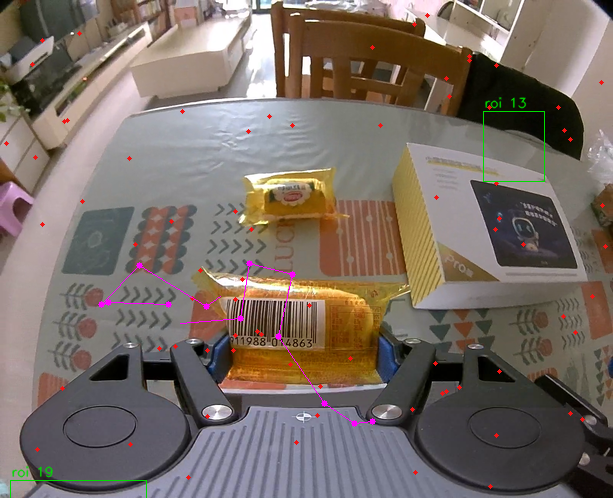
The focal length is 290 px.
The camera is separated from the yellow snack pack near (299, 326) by 11.8 cm.
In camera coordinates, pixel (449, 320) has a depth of 27.7 cm.
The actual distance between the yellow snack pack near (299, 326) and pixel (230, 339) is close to 3.0 cm.
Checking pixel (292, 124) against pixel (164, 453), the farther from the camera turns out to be pixel (292, 124).
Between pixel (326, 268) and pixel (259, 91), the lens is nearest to pixel (326, 268).
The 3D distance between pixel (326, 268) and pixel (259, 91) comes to 181.6 cm.
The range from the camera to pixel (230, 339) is 11.7 cm.
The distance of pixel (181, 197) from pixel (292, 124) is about 20.1 cm.
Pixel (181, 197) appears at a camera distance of 33.7 cm.
